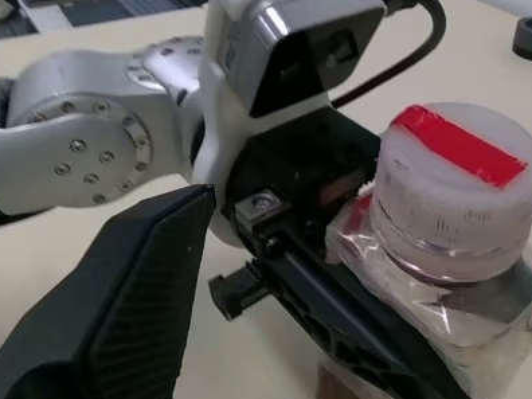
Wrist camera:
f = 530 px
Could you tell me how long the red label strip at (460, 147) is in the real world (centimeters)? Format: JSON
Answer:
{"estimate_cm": 3.4}
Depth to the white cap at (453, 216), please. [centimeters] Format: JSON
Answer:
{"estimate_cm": 12.1}
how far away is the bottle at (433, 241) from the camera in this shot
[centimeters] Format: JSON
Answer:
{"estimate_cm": 12.6}
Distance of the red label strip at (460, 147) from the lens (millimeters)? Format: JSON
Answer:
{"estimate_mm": 129}
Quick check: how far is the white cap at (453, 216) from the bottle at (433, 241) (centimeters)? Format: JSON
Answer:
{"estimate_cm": 0.9}
